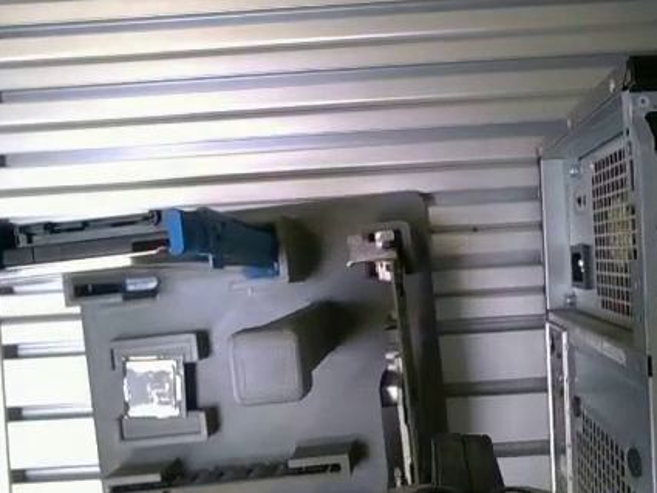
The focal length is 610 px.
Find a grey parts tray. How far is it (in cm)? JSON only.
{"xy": [323, 410], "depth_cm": 37.1}
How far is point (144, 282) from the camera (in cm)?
35.9
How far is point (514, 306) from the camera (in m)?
0.376
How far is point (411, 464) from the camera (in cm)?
30.0
